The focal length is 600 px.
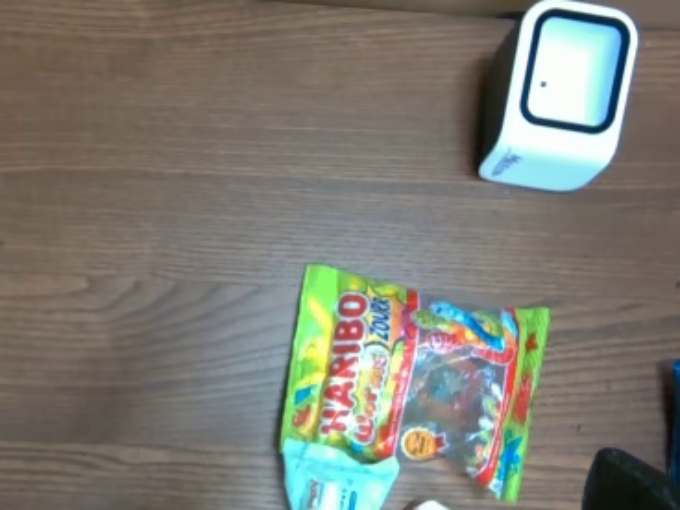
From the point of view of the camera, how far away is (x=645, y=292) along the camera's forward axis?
1.715ft

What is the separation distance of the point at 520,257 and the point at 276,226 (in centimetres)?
20.0

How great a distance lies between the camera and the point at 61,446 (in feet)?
1.336

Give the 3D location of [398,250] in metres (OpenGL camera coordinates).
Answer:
(0.044, 0.004, -0.492)

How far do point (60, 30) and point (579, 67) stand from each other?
41.5 cm

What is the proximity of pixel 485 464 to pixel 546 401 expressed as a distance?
88mm

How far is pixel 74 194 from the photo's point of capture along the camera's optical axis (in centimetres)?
45.4

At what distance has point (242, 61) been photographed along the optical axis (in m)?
0.509

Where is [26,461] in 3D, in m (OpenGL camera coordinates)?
(-0.224, -0.148, -0.400)

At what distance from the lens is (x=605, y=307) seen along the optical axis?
513 millimetres

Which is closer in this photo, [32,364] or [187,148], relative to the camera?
[32,364]

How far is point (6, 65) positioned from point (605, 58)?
47.0 cm

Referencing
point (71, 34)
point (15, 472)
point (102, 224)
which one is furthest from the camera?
point (71, 34)

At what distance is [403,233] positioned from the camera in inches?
19.53

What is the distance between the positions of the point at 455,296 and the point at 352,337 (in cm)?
9.9

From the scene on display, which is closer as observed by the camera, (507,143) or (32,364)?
(32,364)

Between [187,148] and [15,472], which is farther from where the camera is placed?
[187,148]

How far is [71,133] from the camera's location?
46.5cm

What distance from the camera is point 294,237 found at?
47.9cm

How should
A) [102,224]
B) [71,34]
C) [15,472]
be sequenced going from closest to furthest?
1. [15,472]
2. [102,224]
3. [71,34]

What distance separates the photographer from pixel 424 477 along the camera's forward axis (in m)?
0.452

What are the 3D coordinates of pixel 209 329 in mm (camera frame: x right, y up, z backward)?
(-100, -57, -448)

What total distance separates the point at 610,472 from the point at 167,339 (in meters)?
0.390
